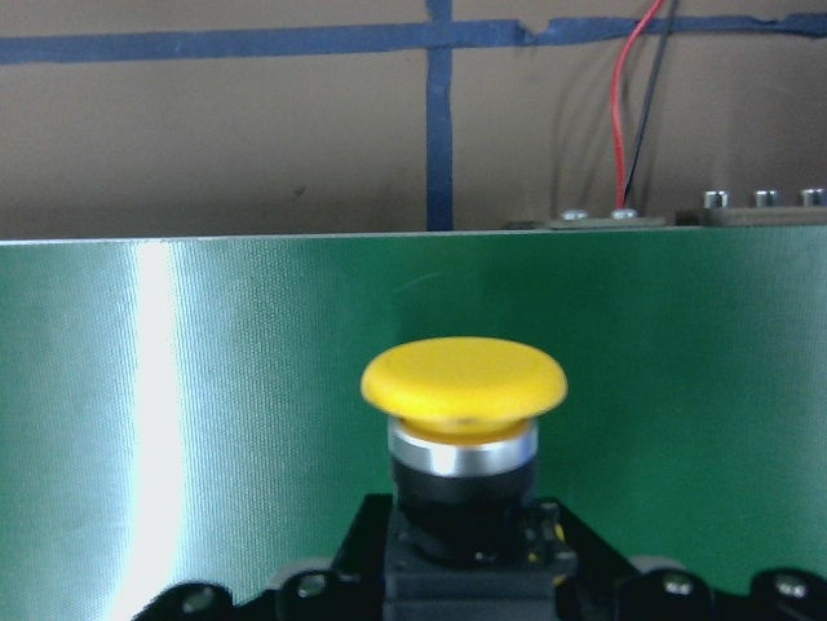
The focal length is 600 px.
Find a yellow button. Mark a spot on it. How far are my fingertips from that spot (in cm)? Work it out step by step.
Where the fingertips would meet: pixel (461, 531), depth: about 16.0 cm
Yellow button: pixel (455, 387), depth: about 12.7 cm
Ahead = object depth - fingertip depth = 12.7 - 16.0 = -3.3 cm
Right of the fingertips: about -0.4 cm
Down from the fingertips: about -4.3 cm
Total distance = sqrt(ahead^2 + right^2 + down^2) = sqrt((-3.3)^2 + (-0.4)^2 + (-4.3)^2) = 5.4 cm
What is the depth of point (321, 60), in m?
0.232
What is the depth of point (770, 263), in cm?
17.1
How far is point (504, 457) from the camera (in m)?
0.126
